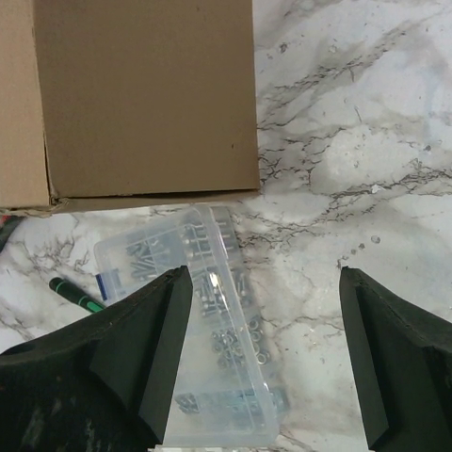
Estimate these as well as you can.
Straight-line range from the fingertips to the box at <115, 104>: 11.4 cm.
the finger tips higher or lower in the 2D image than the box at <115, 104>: Lower.
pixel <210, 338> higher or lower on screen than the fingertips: Lower.
